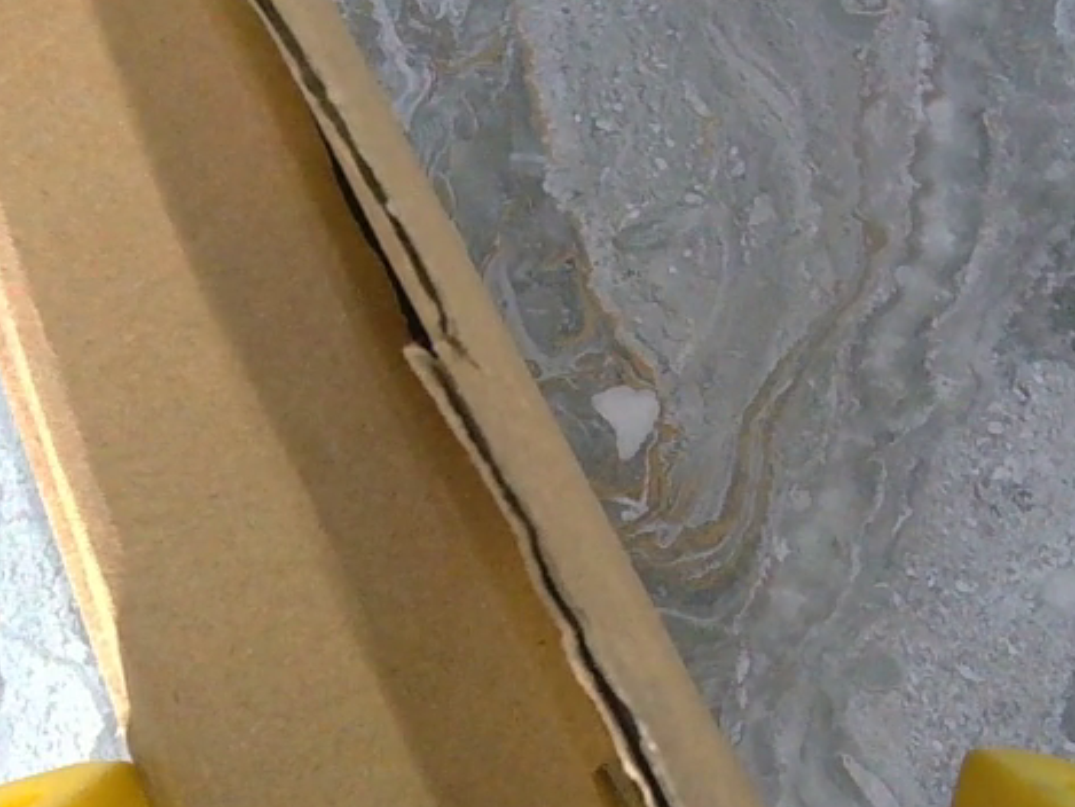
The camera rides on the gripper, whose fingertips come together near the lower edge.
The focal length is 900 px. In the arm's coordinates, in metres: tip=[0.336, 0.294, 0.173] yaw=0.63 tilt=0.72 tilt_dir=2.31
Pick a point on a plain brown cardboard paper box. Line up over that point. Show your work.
Plain brown cardboard paper box: at (443, 780)
Going straight down, the gripper lands at: (551, 800)
Offset right in the image ≈ -0.008 m
Offset up in the image ≈ 0.003 m
Image right, in the arm's axes = (cos(yaw), sin(yaw)) = (cos(0.63), sin(0.63)) = (0.808, 0.589)
Image up, in the arm's axes = (-sin(yaw), cos(yaw)) = (-0.589, 0.808)
Move = offset right × image right + offset up × image up = -0.008 × (0.808, 0.589) + 0.003 × (-0.589, 0.808) = (-0.008, -0.002) m
Target = tip + move = (0.336, 0.294) + (-0.008, -0.002) = (0.328, 0.292) m
Distance to move = √((-0.008)² + (-0.002)²) = 0.008 m
Lined up already (within 0.02 m)? 0.008 < 0.02, so yes
